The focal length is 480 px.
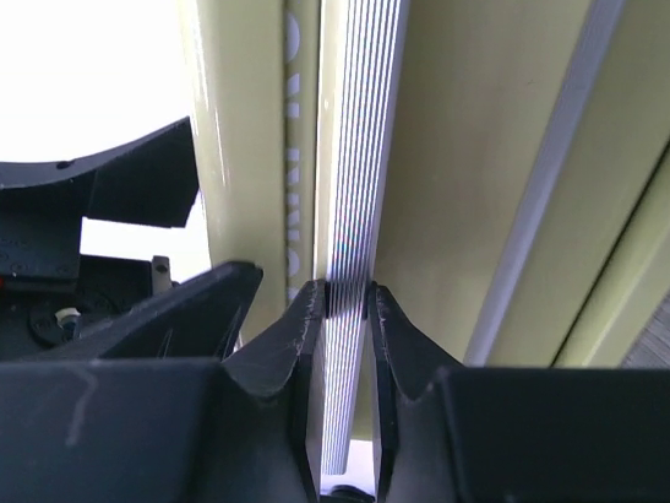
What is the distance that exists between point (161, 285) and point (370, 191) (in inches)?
6.90

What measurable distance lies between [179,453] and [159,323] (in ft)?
0.466

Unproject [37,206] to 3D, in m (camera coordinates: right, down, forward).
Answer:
(-0.144, -0.022, 0.237)

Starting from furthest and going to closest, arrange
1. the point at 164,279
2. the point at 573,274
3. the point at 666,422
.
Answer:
the point at 164,279
the point at 573,274
the point at 666,422

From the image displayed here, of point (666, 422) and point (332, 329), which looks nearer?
point (666, 422)

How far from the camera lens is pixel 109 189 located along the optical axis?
9.60 inches

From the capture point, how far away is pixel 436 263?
0.152m

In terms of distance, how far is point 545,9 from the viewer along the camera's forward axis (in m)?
0.109

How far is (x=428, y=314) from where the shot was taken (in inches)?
6.69

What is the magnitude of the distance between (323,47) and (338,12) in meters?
0.019

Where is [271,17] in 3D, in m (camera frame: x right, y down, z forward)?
(-0.017, -0.061, 0.125)

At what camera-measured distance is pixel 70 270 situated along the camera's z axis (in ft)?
0.747

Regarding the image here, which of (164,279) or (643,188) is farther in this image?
(164,279)

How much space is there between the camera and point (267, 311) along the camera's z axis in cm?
19.6

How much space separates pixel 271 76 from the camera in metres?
0.135

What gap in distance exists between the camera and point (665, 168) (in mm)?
145

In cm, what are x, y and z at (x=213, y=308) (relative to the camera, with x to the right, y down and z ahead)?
(-4.3, 2.0, 17.4)

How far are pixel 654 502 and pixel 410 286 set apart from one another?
13.1 cm

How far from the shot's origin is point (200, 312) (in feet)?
0.564

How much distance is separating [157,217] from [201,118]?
135 millimetres

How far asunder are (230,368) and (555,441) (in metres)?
0.061

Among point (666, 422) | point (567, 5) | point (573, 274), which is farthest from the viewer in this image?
point (573, 274)
